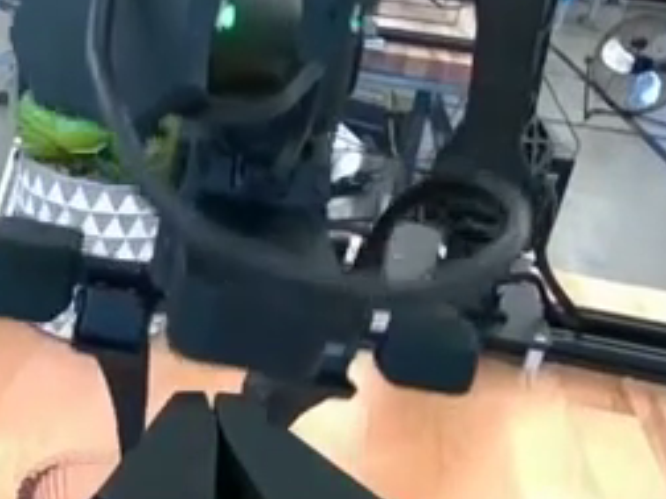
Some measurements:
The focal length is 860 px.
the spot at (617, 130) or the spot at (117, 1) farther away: spot at (617, 130)
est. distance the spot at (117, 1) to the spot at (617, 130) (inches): 194.7
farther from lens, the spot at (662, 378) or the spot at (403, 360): spot at (662, 378)
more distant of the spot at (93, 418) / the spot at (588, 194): spot at (588, 194)
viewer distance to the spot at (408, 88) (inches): 74.5
